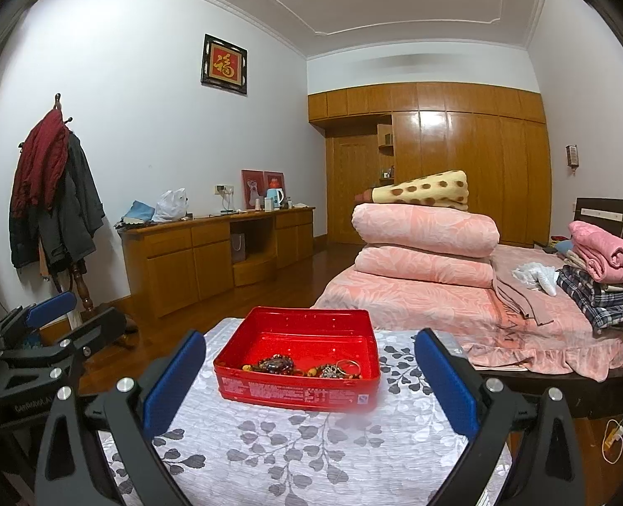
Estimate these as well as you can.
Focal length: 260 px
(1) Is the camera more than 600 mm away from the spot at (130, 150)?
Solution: yes
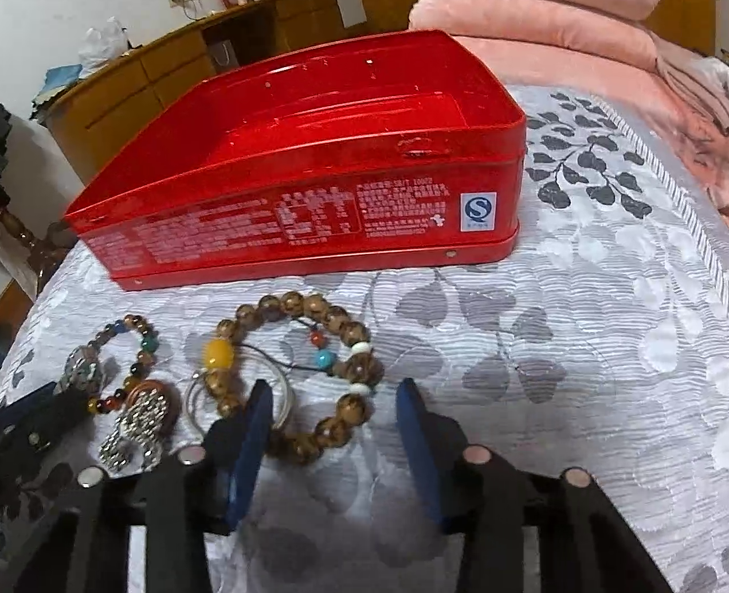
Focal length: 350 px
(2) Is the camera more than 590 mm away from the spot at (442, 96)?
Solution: no
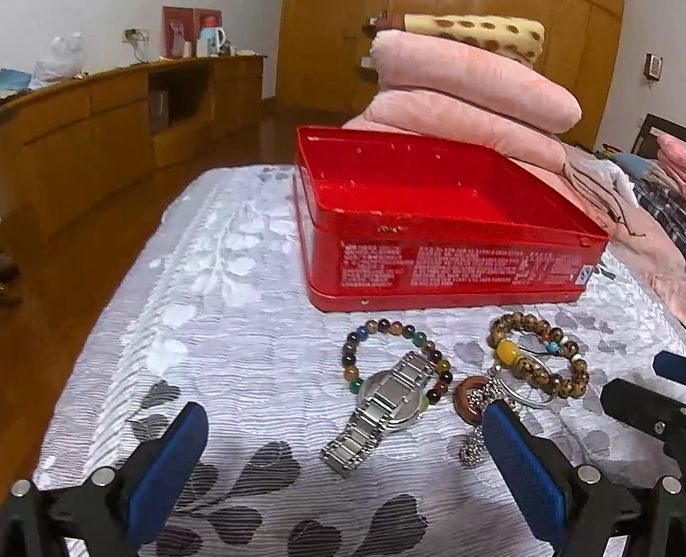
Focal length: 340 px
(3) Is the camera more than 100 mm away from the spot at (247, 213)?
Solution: yes
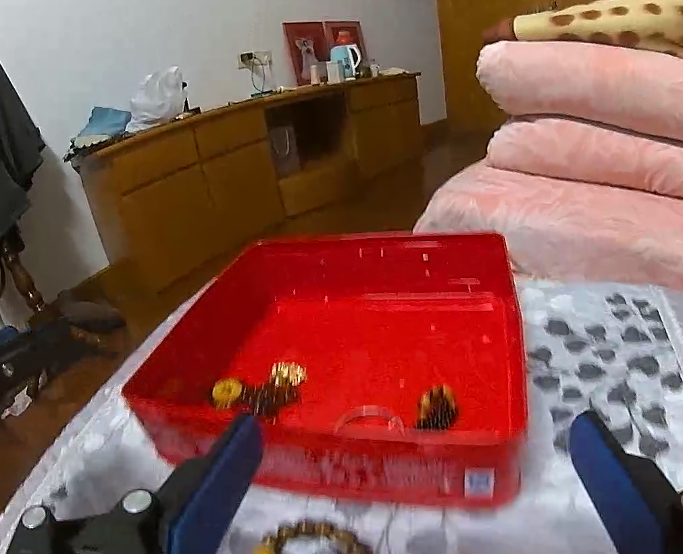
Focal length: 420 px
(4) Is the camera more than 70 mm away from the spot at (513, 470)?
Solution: yes
